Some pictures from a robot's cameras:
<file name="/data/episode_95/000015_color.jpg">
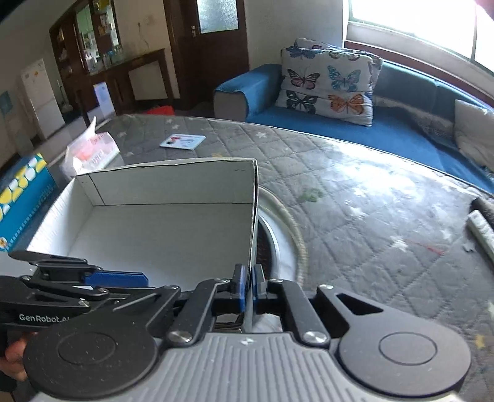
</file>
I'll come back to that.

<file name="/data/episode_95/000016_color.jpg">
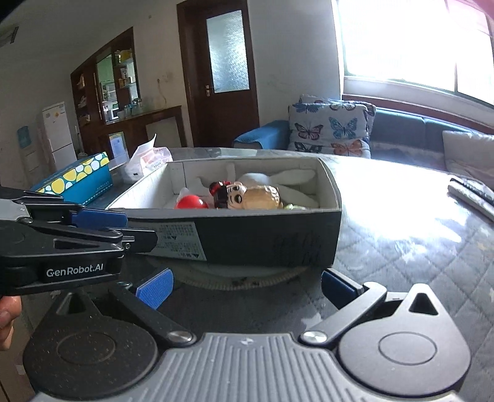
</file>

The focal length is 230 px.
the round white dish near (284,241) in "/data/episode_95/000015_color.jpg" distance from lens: 11 in
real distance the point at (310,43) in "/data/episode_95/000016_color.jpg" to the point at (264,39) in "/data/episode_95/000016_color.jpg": 17 in
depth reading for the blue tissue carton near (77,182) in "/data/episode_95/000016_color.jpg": 16 in
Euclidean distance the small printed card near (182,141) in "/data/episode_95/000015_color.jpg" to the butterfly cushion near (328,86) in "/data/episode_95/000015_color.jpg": 45 in
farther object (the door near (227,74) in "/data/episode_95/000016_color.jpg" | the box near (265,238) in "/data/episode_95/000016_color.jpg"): The door
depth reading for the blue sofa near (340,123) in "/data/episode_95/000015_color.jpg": 46 in
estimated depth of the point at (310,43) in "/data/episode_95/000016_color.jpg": 59 in
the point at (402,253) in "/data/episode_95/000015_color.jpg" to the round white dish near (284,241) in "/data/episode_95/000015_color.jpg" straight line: 6 in
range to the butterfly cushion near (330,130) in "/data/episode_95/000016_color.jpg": 58 in
